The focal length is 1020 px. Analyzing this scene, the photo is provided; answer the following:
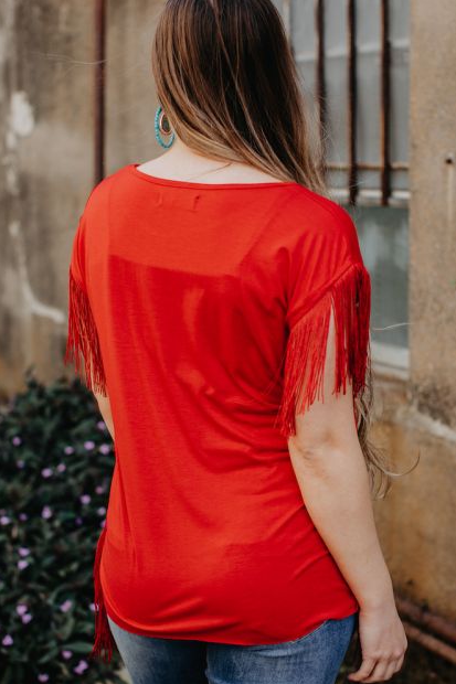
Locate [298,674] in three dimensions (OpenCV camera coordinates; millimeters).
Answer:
(115, 540, 1654)

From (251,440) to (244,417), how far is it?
4cm

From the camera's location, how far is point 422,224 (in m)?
3.12

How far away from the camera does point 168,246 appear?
161 centimetres

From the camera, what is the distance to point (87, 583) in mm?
3778

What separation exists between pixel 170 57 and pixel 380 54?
202 centimetres

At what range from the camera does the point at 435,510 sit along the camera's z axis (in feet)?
10.5

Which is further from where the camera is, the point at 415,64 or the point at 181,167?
the point at 415,64

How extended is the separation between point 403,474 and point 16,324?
3.18 metres

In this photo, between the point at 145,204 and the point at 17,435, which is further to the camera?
the point at 17,435

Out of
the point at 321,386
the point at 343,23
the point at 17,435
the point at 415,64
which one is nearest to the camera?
the point at 321,386

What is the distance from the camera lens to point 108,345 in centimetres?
174

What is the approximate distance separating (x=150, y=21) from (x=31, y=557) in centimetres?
233

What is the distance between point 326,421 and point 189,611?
386 millimetres

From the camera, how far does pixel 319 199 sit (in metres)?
1.59

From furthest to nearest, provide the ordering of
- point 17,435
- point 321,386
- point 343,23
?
point 17,435
point 343,23
point 321,386

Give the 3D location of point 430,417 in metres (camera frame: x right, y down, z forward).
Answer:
(0.63, 0.24, 3.18)

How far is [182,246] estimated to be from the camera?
5.25 feet

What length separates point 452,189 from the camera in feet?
9.84

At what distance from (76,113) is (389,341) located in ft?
7.71

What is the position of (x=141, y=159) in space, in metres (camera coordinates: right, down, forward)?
(-0.39, -0.83, 4.63)

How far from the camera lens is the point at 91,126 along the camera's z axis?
198 inches
